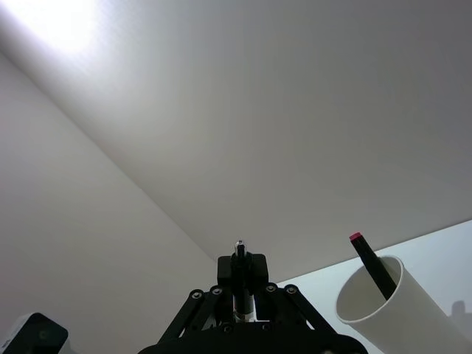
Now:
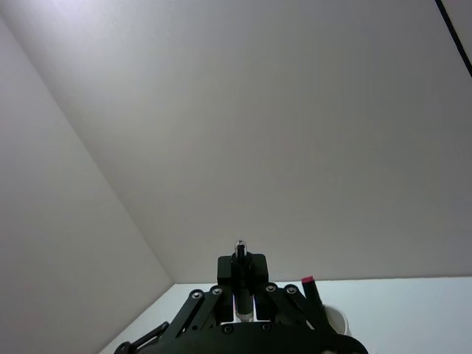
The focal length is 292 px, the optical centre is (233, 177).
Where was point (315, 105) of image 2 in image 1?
[319, 79]
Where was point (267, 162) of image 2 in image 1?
[293, 148]
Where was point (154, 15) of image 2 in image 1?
[159, 52]
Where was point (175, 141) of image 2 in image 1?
[207, 156]
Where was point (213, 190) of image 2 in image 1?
[254, 191]
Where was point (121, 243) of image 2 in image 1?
[186, 264]
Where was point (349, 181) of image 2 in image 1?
[376, 140]
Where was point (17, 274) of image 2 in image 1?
[106, 309]
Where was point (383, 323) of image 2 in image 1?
[453, 271]
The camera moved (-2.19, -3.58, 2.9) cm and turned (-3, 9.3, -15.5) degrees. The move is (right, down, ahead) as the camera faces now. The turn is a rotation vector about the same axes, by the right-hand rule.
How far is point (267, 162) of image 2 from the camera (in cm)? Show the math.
Match in image 1: (293, 148)
Lens distortion: small
With the camera's turn undone = (293, 148) rotated by (3, -9.3, 15.5) degrees = (253, 144)
Disparity in y = 144 - 162 = -18 px
Pixels from centre = 144 - 177 = -33 px
Depth = (focal length * move down - pixels from centre * move ahead) / disparity = (292 * (-3.58) - (-33) * 2.9) / (-18) = (-1045.36 - (-95.7)) / (-18) = -949.66 / (-18) = 52.8 cm
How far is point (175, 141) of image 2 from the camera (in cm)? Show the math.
Match in image 1: (207, 156)
Lens distortion: small
With the camera's turn undone = (207, 156) rotated by (3, -9.3, 15.5) degrees = (167, 127)
Disparity in y = 127 - 141 = -14 px
Pixels from centre = 127 - 177 = -50 px
Depth = (focal length * move down - pixels from centre * move ahead) / disparity = (292 * (-3.58) - (-50) * 2.9) / (-14) = (-1045.36 - (-145)) / (-14) = -900.36 / (-14) = 64.3 cm
